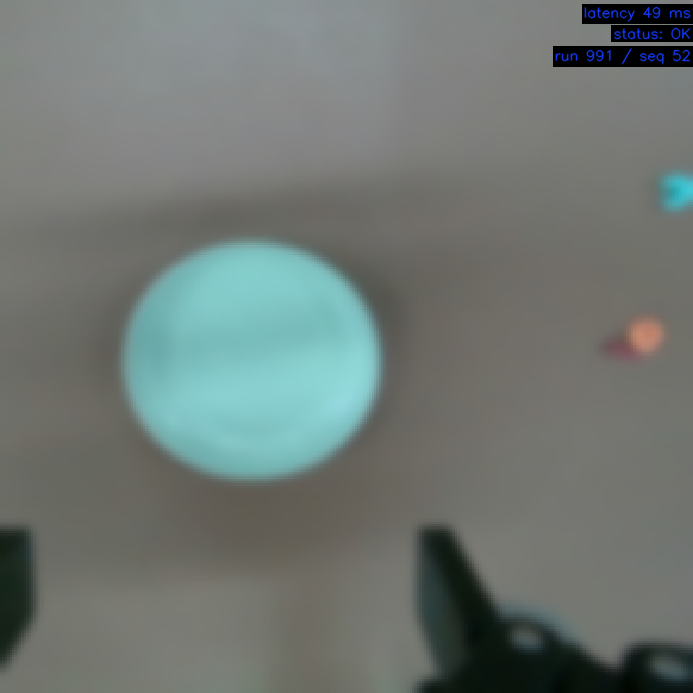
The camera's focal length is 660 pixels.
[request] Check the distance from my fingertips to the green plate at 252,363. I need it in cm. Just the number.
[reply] 36.2
